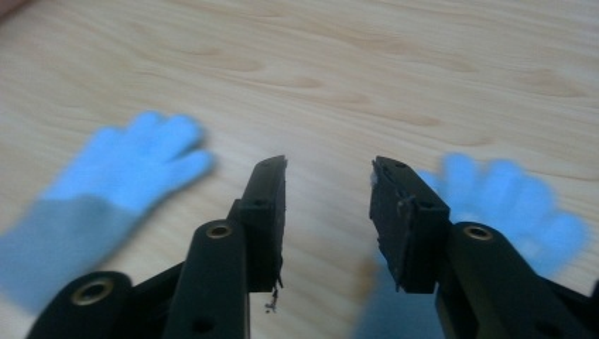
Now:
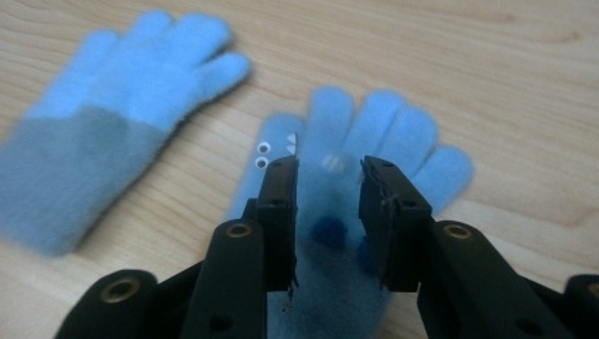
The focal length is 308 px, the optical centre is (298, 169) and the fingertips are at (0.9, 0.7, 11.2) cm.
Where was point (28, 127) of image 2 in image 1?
[35, 208]
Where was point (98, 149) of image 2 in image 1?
[82, 228]
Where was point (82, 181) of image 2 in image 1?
[67, 254]
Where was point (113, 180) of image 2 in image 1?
[91, 253]
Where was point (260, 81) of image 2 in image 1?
[222, 173]
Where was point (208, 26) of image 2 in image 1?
[184, 126]
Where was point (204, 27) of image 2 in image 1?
[181, 127]
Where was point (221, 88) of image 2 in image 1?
[186, 179]
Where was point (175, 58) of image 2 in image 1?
[154, 153]
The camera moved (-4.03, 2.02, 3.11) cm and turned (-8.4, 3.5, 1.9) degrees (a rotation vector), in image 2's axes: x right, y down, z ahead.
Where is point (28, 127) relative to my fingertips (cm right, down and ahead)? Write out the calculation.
In image 1: (35, 208)
Lens distortion: small
With the camera's turn undone = (35, 208) rotated by (8.4, -3.5, -1.9) degrees = (4, 173)
Shift in y = 173 - 127 = 46 px
Pixels from centre = 173 - 169 = 4 px
Depth = (focal length * move down - pixels from centre * move ahead) / shift = (308 * 2.02 - 4 * 3.11) / 46 = (622.16 - 12.44) / 46 = 609.72 / 46 = 13.3 cm
Right of the camera = (x - centre x) * depth / focal length = (28 - 298) * 13.3 / 308 = -11.7 cm
Down from the camera = (y - centre y) * depth / focal length = (127 - 169) * 13.3 / 308 = -1.8 cm
From the fingertips = (right, down, depth) - fingertips = (-11.7, -1.8, 13.3) - (0.9, 0.7, 11.2) = (-12.6, -2.5, 2.1) cm
Is that point where the fingertips would close? no
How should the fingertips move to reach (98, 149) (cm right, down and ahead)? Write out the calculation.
In image 1: (82, 228)
Lens distortion: small
With the camera's turn undone = (82, 228) rotated by (8.4, -3.5, -1.9) degrees = (59, 191)
Shift in y = 191 - 149 = 42 px
Pixels from centre = 191 - 169 = 22 px
Depth = (focal length * move down - pixels from centre * move ahead) / shift = (308 * 2.02 - 22 * 3.11) / 42 = (622.16 - 68.42) / 42 = 553.74 / 42 = 13.2 cm
Right of the camera = (x - centre x) * depth / focal length = (98 - 298) * 13.2 / 308 = -8.6 cm
Down from the camera = (y - centre y) * depth / focal length = (149 - 169) * 13.2 / 308 = -0.9 cm
From the fingertips = (right, down, depth) - fingertips = (-8.6, -0.9, 13.2) - (0.9, 0.7, 11.2) = (-9.5, -1.6, 2.0) cm
Is that point where the fingertips would close? no
